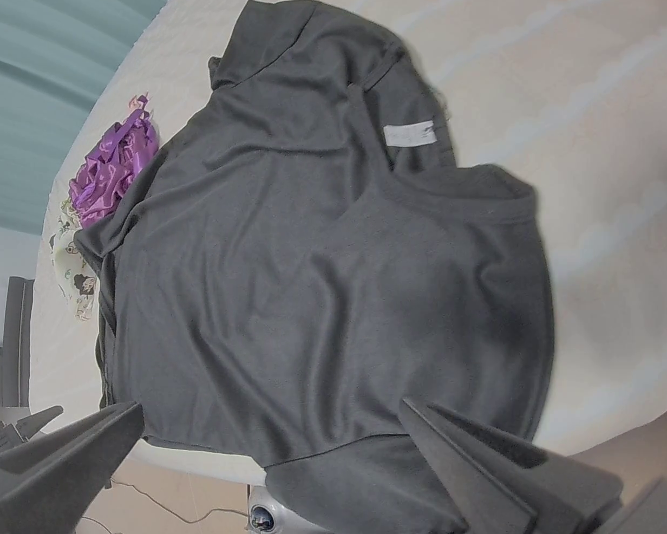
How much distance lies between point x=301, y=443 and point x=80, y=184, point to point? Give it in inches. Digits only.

26.6

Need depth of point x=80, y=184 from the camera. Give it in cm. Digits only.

44.9

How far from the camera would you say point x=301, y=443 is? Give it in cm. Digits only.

18.2

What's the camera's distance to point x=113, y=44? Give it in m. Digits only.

0.943

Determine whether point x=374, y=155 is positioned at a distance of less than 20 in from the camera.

yes

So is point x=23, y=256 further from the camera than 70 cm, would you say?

yes

